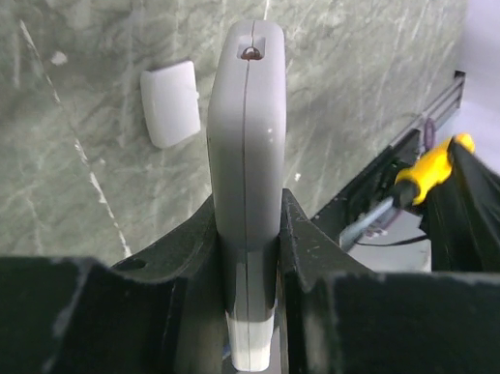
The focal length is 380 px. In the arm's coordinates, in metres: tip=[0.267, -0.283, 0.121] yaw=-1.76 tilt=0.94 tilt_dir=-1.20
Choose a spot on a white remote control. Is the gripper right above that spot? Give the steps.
White remote control: pixel (246, 128)
Where the gripper would land: (117, 127)
Gap right in the picture ≈ -0.041 m, after correcting for the viewing angle (in raw pixels, the point is right of the landing spot)
Gap up in the picture ≈ 0.050 m
Picture right, in the arm's axes = (cos(yaw), sin(yaw)) = (cos(-1.76), sin(-1.76)) = (-0.188, -0.982)
Picture up, in the arm's axes = (-sin(yaw), cos(yaw)) = (0.982, -0.188)
Move = gap right × picture right + gap up × picture up = -0.041 × (-0.188, -0.982) + 0.050 × (0.982, -0.188) = (0.057, 0.031) m
New position = tip + move = (0.267, -0.283) + (0.057, 0.031) = (0.324, -0.252) m
Distance to move = √(0.057² + 0.031²) = 0.065 m
Lined up (within 0.02 m)? 0.065 ≥ 0.02, so no
